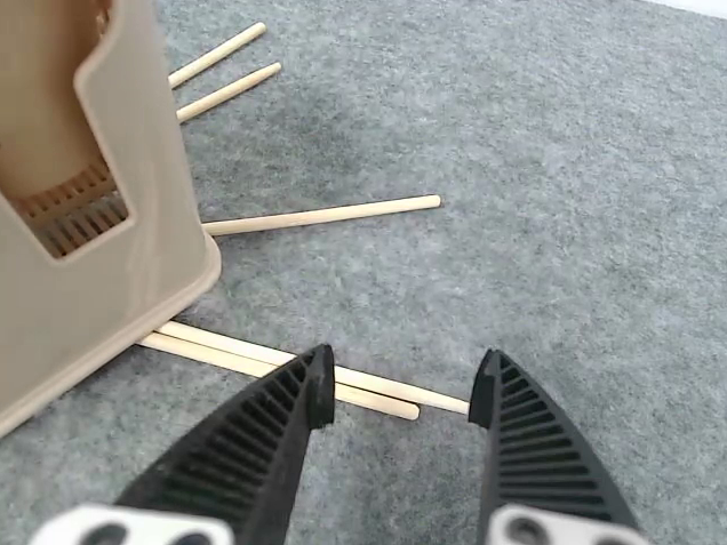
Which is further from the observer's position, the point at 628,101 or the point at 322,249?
the point at 628,101

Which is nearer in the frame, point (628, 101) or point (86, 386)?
point (86, 386)

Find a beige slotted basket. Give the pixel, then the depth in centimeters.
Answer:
[164, 192], 15.2 centimeters

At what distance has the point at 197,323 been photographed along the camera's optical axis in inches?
7.67

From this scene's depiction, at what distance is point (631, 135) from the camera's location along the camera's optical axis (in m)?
0.274

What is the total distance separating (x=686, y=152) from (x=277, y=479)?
0.896ft

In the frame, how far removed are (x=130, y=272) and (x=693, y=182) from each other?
258 millimetres

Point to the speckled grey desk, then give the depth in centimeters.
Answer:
(546, 135), 27.0 centimeters

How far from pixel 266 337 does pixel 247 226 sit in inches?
2.02

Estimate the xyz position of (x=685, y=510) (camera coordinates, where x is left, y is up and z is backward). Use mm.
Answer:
(-108, -79, -175)

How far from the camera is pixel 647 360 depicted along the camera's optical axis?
20.3 cm

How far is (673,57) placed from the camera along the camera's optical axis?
31.6 cm

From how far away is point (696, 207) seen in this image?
0.249 m

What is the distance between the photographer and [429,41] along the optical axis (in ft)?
1.003

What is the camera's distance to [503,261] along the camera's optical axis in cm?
22.3

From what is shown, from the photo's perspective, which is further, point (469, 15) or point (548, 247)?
point (469, 15)

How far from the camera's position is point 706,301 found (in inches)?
8.68

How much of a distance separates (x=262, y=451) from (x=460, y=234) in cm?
15.5

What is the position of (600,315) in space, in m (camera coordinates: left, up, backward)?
(-0.096, -0.018, -0.212)
